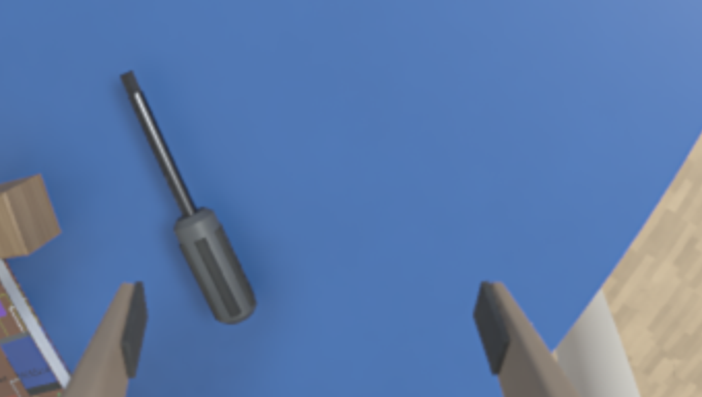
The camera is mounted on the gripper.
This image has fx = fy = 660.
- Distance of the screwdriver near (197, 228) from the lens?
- Roughly 27.3 cm
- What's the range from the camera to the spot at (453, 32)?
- Roughly 24.9 cm
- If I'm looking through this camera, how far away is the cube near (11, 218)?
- Roughly 27.5 cm
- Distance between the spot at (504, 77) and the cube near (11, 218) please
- Roughly 22.5 cm
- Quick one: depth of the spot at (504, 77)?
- Roughly 25.1 cm
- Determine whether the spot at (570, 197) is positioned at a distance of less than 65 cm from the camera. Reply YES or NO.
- YES
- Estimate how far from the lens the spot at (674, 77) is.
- Roughly 24.0 cm
